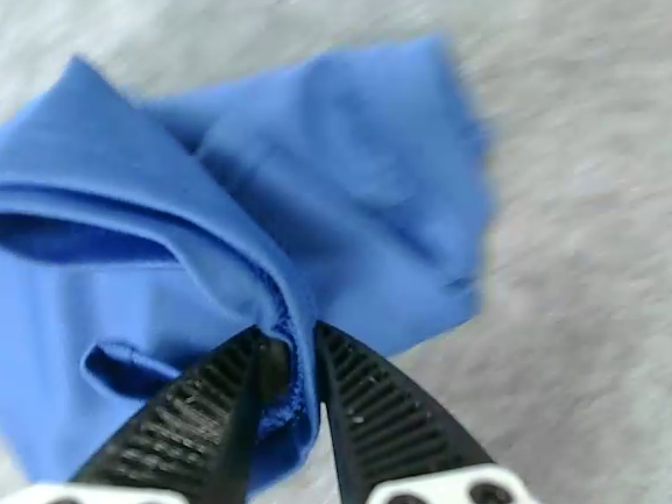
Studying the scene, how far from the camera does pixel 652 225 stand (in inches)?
7.66

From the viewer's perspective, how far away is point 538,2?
0.564 ft

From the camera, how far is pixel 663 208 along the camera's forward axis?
0.634 ft

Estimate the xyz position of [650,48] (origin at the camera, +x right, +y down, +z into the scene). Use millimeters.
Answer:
(103, -67, 177)

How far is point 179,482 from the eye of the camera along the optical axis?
79mm

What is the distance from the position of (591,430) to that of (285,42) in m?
0.189

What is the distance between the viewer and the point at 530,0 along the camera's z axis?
0.172 meters

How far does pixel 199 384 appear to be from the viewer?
101 millimetres

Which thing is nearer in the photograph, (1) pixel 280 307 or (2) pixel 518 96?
(1) pixel 280 307

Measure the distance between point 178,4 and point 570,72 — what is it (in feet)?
0.426

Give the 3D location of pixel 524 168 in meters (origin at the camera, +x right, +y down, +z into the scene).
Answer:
(0.065, -0.029, 0.187)

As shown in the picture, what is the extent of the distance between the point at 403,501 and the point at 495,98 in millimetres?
143

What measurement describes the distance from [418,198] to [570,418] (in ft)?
0.380

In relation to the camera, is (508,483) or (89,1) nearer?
(508,483)

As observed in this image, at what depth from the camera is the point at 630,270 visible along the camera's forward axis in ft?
0.653

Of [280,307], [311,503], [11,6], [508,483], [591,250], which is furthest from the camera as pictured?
[311,503]

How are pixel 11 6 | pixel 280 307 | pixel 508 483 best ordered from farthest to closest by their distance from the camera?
pixel 11 6
pixel 280 307
pixel 508 483

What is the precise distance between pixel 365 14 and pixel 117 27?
8.0 cm

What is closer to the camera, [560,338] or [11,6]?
[11,6]

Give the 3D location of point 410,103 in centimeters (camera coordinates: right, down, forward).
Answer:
(2.3, -4.7, 16.6)

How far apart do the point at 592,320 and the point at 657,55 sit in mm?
95

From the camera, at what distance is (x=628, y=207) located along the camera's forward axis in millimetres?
192

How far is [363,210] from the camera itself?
16.8 cm
